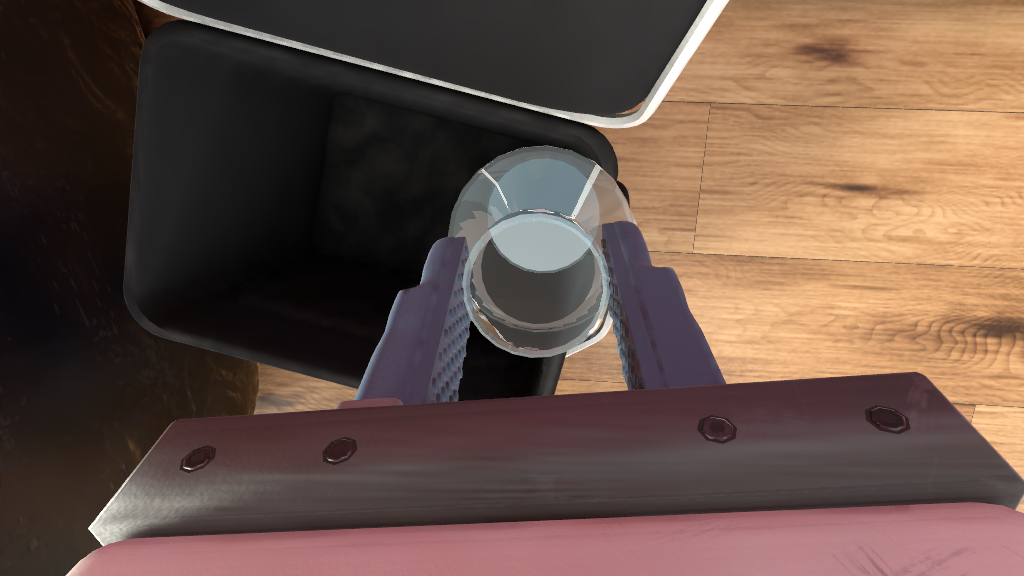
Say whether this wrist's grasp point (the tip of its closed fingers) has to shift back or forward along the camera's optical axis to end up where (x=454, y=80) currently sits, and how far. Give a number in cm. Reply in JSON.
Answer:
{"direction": "forward", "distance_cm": 18.0}

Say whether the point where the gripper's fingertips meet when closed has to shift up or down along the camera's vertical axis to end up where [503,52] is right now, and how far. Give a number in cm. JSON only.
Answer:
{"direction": "up", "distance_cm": 12.0}

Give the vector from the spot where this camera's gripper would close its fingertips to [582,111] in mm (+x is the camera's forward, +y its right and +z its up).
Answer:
(179, 38, 104)

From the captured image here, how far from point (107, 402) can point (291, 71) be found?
0.334 meters

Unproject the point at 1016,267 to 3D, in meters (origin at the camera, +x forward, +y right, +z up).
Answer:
(0.685, 0.648, 0.026)

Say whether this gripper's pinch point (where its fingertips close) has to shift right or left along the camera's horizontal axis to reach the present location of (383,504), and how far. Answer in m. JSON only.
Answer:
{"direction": "left", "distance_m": 0.023}

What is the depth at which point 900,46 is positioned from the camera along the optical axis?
2.082 ft

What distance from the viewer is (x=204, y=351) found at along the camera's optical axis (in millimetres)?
601

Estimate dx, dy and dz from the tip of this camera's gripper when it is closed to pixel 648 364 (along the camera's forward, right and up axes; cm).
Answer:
(-6.3, 1.8, -2.4)

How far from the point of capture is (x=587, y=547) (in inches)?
2.21

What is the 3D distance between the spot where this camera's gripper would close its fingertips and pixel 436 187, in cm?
55.9

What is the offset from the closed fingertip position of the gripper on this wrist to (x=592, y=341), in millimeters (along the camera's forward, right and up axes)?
(336, 68, -59)

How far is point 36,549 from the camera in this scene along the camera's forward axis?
1.294 feet

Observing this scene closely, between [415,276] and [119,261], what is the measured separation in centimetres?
31.3

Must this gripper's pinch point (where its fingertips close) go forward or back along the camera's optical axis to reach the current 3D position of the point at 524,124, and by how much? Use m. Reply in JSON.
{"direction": "forward", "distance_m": 0.207}

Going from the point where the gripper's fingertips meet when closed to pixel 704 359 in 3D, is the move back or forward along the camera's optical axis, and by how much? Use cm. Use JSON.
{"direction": "back", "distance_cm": 6.4}

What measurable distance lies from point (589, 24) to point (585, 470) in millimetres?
237

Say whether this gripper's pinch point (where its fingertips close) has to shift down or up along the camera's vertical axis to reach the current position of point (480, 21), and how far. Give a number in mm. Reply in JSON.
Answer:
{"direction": "up", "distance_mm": 126}

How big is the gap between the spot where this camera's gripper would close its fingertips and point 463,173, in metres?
0.551

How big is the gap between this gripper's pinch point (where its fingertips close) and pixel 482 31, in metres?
0.171
